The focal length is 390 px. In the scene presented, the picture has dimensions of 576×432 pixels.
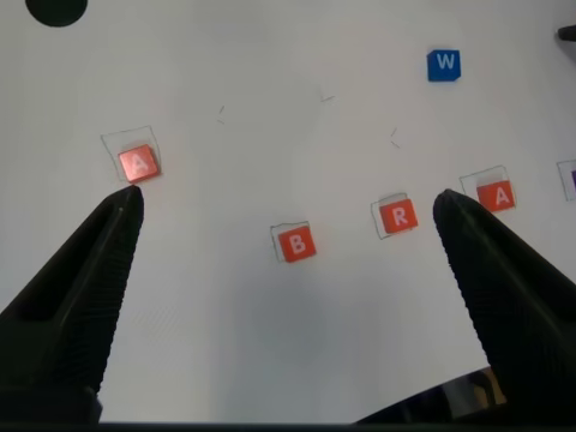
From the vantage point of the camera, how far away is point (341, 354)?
40.2cm

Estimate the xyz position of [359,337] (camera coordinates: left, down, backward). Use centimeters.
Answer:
(-7.3, 12.6, -40.7)

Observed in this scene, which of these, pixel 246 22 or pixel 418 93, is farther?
pixel 418 93

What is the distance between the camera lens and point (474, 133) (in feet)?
1.464

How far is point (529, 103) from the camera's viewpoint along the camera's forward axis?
0.462 meters

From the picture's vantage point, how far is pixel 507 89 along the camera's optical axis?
1.500ft

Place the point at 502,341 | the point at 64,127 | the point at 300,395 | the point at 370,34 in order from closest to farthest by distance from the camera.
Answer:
the point at 502,341 → the point at 64,127 → the point at 300,395 → the point at 370,34

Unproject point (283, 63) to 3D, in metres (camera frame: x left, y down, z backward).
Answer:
(0.005, -0.160, -0.406)

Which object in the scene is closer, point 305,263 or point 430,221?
point 305,263

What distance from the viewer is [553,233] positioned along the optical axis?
46.1 cm

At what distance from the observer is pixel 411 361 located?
1.369 ft

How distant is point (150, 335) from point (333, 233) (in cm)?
20.8

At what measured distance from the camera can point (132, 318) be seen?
0.362 meters

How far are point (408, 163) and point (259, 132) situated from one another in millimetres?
164

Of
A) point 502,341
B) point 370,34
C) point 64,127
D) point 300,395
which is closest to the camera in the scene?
point 502,341

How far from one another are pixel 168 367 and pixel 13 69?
32.7cm

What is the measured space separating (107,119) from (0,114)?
0.327ft

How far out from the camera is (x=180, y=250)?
0.375 metres

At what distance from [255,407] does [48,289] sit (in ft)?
1.145

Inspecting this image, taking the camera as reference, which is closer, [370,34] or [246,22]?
[246,22]

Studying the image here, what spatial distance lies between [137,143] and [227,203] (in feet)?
0.351

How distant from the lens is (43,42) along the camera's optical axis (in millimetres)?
358

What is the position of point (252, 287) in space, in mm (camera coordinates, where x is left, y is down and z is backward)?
(36, 71, -388)
